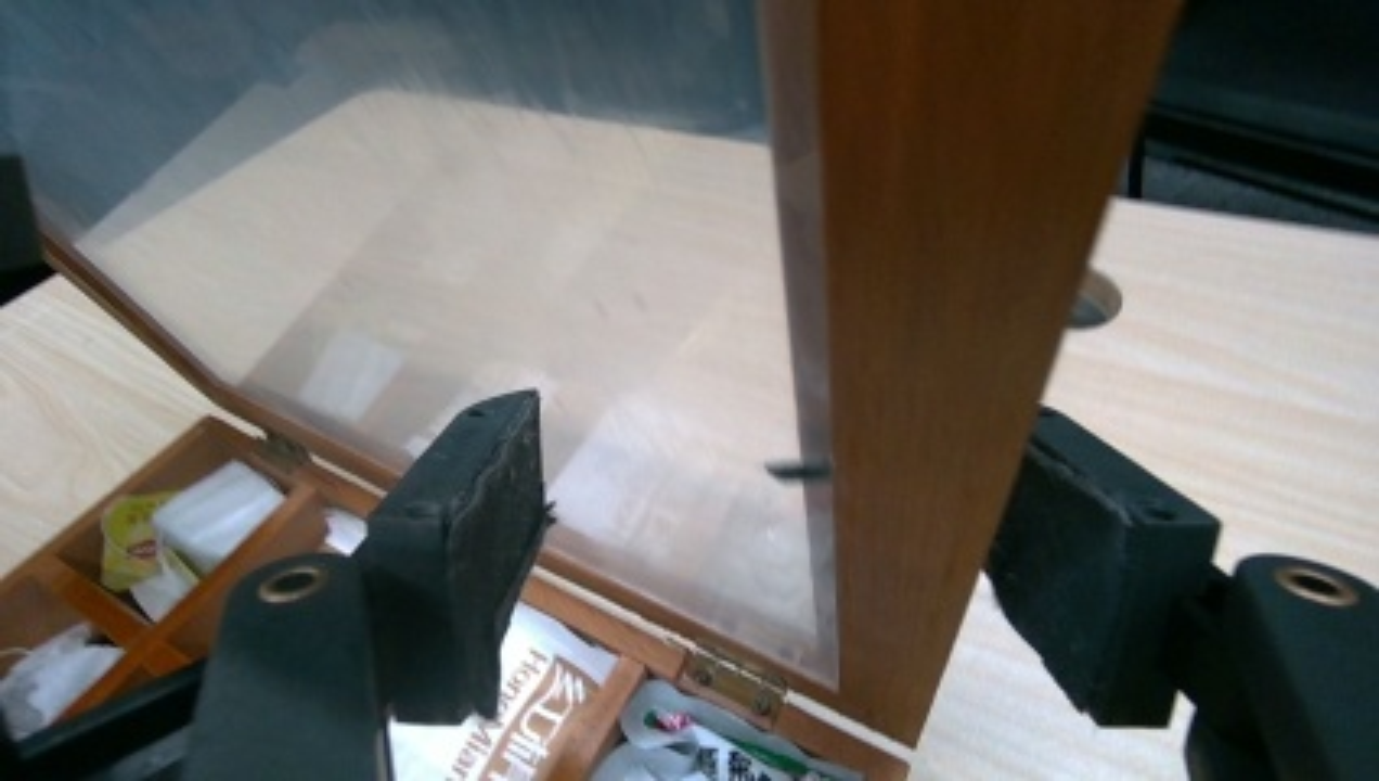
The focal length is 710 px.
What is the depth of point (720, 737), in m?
0.17
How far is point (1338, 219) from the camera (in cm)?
127.5
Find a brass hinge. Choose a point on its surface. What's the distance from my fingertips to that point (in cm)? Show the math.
Where the fingertips would meet: pixel (744, 431), depth: about 11.2 cm
Brass hinge: pixel (720, 678), depth: about 16.9 cm
Forward = object depth - fingertip depth = 16.9 - 11.2 = 5.7 cm
Right of the fingertips: about -0.1 cm
Down from the fingertips: about 6.3 cm
Total distance = sqrt(forward^2 + right^2 + down^2) = sqrt(5.7^2 + (-0.1)^2 + 6.3^2) = 8.5 cm
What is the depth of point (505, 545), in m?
0.08
